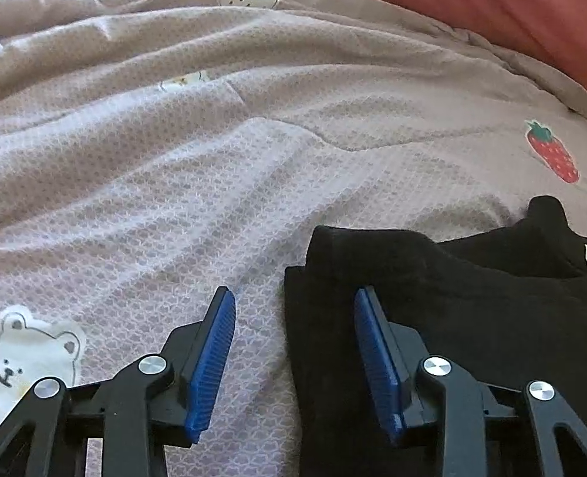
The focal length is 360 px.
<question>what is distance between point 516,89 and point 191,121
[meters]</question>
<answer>Just about 0.308 meters.</answer>
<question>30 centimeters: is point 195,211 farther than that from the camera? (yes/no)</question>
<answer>no</answer>
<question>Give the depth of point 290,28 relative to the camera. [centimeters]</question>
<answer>Close to 22.3 centimeters.</answer>
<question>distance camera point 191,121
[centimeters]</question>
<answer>It's roughly 18.5 centimeters from the lens.</answer>
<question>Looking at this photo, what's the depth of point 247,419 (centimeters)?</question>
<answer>The depth is 11.1 centimeters.</answer>
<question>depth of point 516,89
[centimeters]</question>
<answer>Looks like 28.7 centimeters.</answer>
